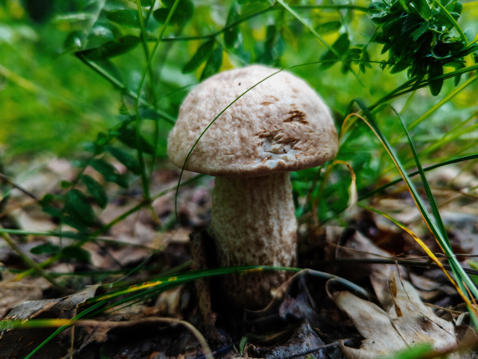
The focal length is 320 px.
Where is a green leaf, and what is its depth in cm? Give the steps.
Position in the image: (112, 48)
Opposite edges: (77, 53), (139, 40)
Span in the image = sqrt((139 - 77)^2 + (53 - 40)^2) = 63 px
Real span ≈ 2.8 cm
Depth = focal length * real span / span in the image = 320 * 2.8 / 63 = 14.2 cm
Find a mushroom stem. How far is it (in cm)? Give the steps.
Position in the image: (253, 233)
Opposite edges: (251, 308), (255, 177)
Span in the image = sqrt((255 - 251)^2 + (308 - 177)^2) = 131 px
Real span ≈ 5.8 cm
Depth = focal length * real span / span in the image = 320 * 5.8 / 131 = 14.2 cm
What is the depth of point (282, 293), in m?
0.14
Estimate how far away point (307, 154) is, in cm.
11.5
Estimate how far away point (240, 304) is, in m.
0.15
